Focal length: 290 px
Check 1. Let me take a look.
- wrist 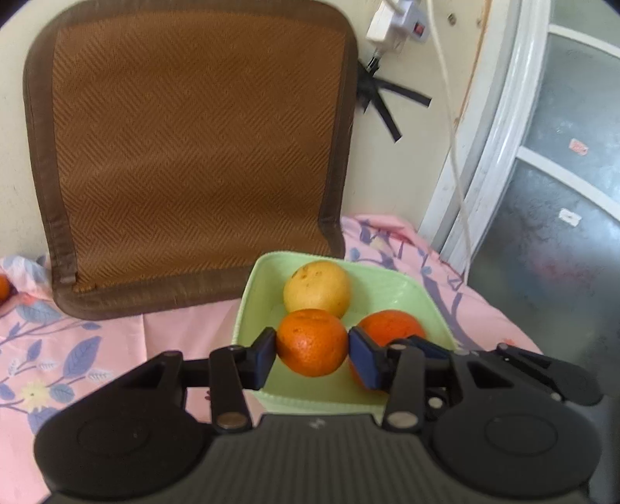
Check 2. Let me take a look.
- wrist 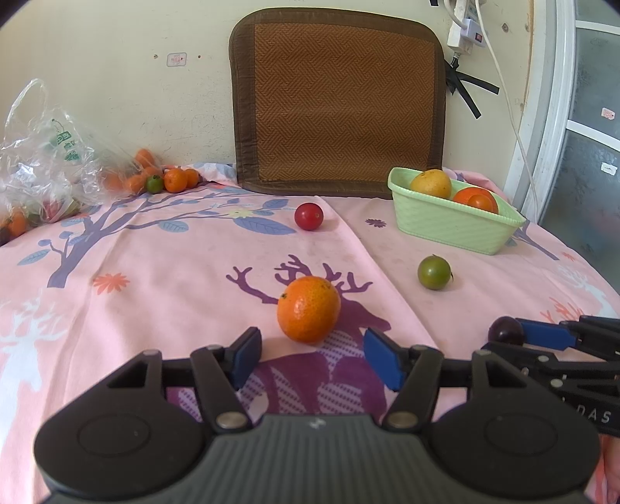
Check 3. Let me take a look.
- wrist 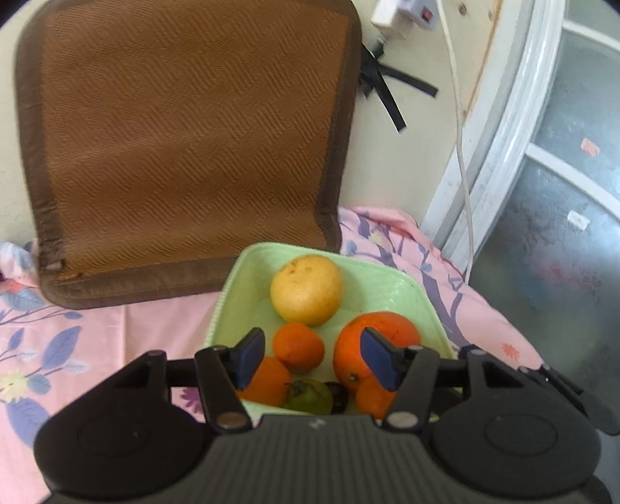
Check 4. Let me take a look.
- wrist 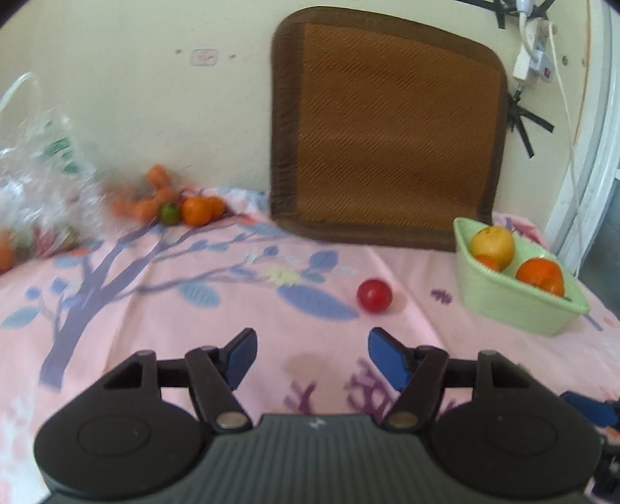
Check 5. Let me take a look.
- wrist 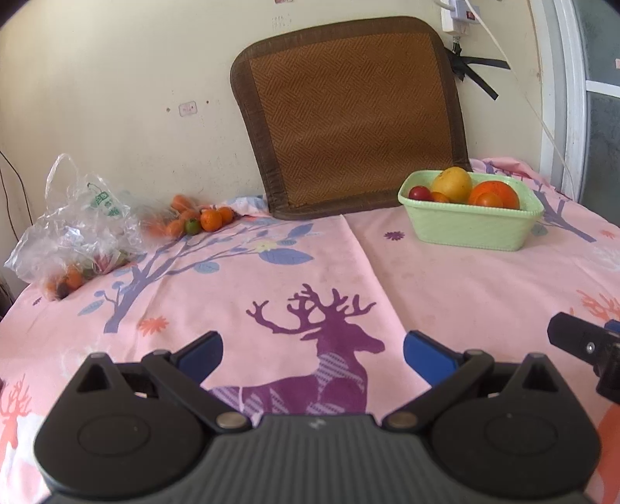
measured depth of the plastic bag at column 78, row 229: 363 mm
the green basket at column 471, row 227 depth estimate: 273 mm
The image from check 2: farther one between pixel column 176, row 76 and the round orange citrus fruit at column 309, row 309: pixel column 176, row 76
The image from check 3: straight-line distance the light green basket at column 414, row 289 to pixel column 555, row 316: 323 mm
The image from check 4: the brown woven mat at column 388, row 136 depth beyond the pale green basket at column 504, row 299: 139 mm
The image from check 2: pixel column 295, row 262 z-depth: 243 mm
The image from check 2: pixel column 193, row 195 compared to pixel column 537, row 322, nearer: pixel column 537, row 322
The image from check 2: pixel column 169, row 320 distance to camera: 167 mm
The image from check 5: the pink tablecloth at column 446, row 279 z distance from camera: 252 mm
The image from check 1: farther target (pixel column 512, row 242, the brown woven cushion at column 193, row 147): pixel column 512, row 242
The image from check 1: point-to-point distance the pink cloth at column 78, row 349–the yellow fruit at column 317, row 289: 223 mm
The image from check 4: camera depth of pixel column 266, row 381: 165 mm
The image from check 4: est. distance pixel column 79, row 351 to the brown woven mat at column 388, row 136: 427 mm
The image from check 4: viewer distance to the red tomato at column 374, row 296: 228 mm
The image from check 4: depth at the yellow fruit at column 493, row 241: 311 mm
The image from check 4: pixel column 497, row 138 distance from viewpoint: 384 mm
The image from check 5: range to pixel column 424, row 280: 257 mm
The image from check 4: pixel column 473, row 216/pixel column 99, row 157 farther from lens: pixel column 473, row 216
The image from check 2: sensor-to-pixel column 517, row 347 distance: 141 mm
